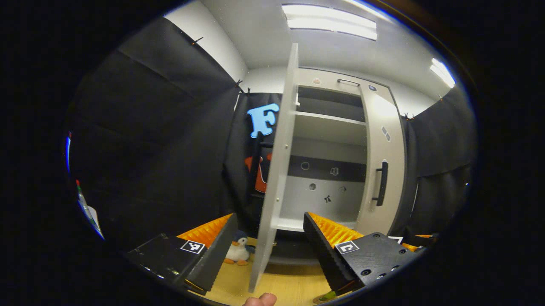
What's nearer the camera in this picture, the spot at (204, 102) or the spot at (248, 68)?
The spot at (204, 102).
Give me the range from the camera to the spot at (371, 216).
12.7 in.
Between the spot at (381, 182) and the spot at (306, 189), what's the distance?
14.7 in.
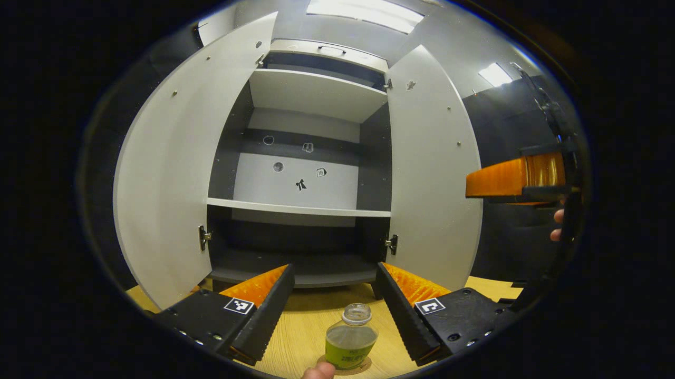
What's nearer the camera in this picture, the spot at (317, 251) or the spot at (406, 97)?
The spot at (406, 97).
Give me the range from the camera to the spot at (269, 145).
22.3 in.
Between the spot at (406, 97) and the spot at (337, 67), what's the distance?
12.4 in.
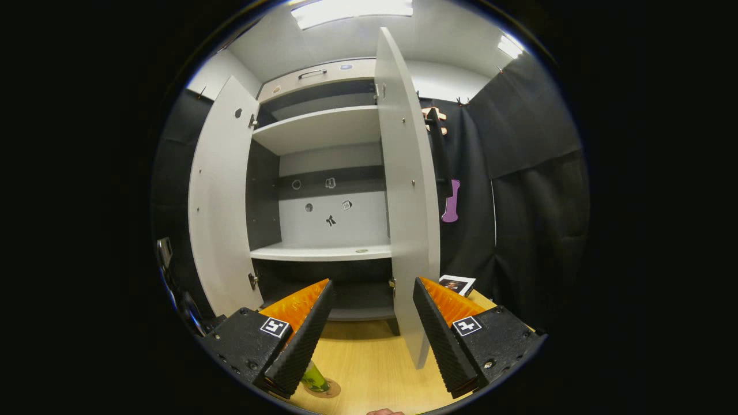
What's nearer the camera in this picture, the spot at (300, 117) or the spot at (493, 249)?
The spot at (300, 117).
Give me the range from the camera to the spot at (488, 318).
2.5 in.
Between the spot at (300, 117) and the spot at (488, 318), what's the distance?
23.9 in.
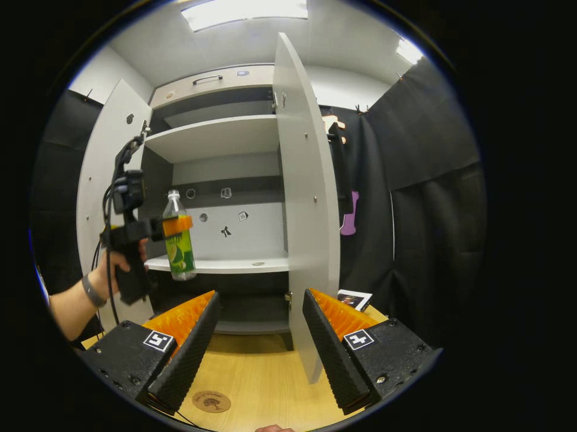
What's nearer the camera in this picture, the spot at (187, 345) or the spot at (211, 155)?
The spot at (187, 345).
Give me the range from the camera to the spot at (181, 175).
27.3 in.
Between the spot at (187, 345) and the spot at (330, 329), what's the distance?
3.2 in.
